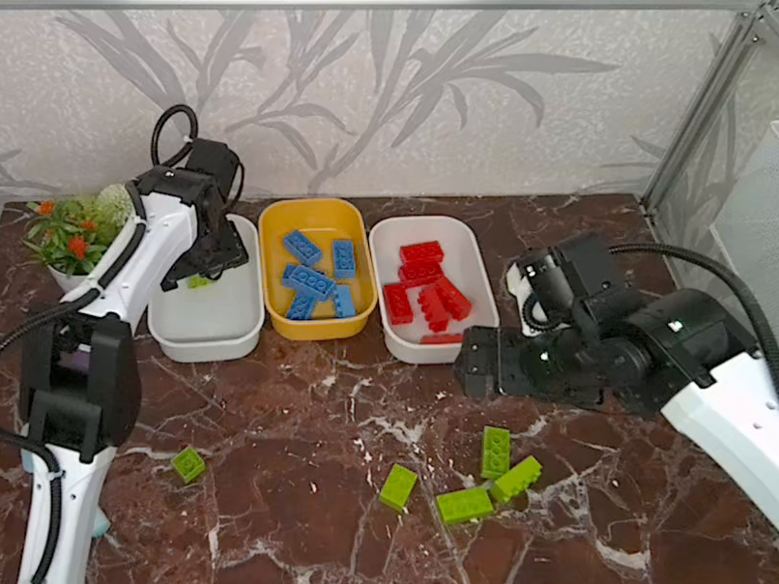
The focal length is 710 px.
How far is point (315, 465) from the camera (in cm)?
93.1
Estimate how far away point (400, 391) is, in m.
1.000
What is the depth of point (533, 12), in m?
1.016
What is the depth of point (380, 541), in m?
0.869
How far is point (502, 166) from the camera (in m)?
1.230
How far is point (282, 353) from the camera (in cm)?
103.7
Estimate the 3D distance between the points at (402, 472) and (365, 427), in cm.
8.2
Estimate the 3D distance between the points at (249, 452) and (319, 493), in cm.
10.6
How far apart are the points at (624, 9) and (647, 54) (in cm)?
9.0
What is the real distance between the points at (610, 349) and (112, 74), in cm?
83.0
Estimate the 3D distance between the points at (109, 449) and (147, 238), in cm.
20.1
